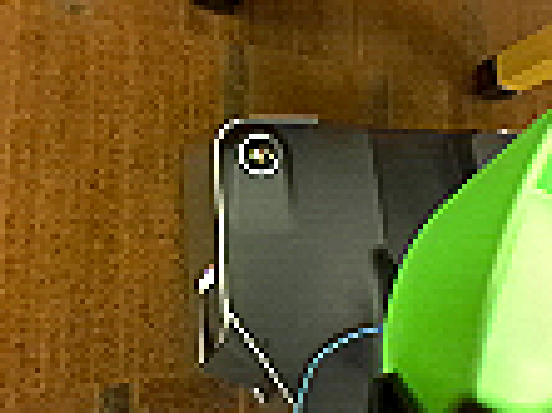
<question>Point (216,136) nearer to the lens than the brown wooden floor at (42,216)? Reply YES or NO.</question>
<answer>YES</answer>
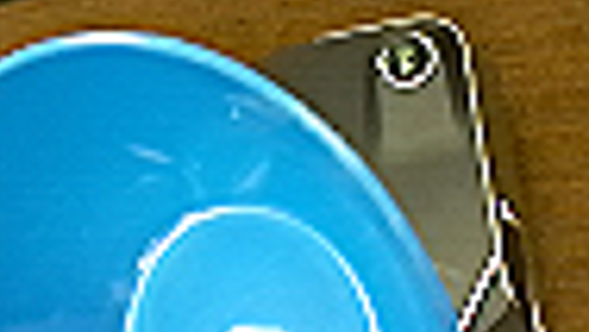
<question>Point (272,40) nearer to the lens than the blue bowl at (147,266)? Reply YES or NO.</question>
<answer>NO</answer>
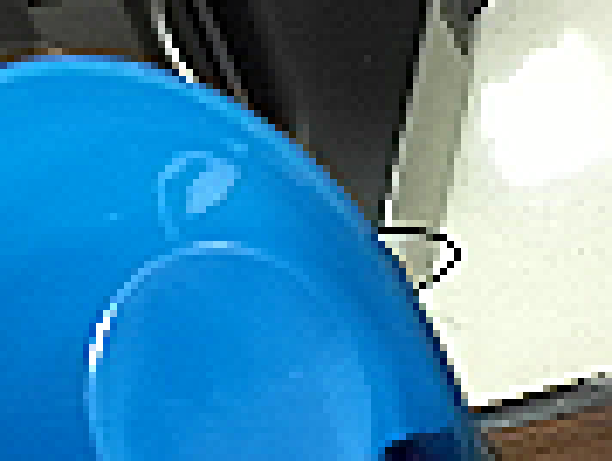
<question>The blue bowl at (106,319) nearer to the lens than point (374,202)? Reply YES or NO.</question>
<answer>YES</answer>
